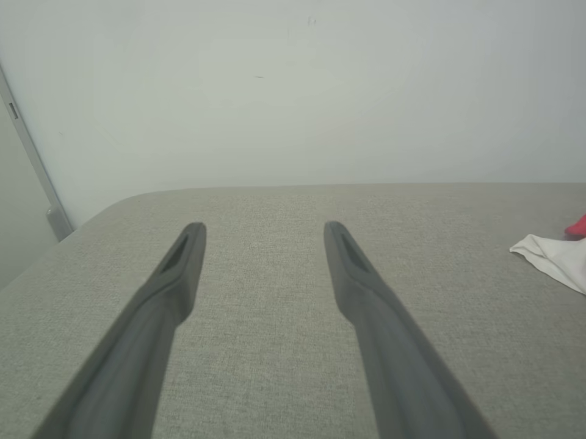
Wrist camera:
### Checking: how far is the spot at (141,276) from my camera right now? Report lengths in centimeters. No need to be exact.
32 centimeters.

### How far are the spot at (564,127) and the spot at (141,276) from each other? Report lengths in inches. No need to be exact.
32 inches.

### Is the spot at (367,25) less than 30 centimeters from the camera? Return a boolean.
False

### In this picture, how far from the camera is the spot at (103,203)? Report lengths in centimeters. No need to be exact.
80 centimeters.

